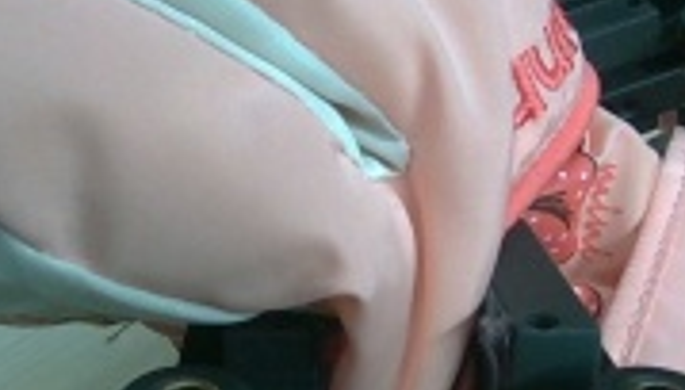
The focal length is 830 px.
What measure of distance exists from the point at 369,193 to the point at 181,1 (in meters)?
0.024

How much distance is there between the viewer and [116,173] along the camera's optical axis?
0.230 feet

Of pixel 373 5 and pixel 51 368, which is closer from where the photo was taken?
pixel 373 5

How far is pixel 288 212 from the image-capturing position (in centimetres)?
7.4

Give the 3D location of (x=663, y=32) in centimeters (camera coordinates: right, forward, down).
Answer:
(5.1, 13.6, -2.6)

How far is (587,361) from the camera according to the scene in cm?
7.8

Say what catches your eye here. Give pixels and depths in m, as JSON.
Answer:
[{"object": "glove", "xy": [120, 70], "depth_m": 0.069}]

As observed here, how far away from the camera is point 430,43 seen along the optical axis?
0.257ft

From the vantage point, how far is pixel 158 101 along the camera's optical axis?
2.76 inches

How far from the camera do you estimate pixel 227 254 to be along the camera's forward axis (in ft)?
0.245

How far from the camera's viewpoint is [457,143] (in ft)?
0.264

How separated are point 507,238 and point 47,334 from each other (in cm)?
21.8

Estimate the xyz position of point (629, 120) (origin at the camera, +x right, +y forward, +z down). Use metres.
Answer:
(0.047, 0.139, -0.012)

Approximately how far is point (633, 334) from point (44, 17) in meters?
0.072

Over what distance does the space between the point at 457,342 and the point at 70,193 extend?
4.1cm

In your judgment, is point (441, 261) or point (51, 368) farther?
point (51, 368)

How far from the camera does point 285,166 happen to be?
0.243 feet
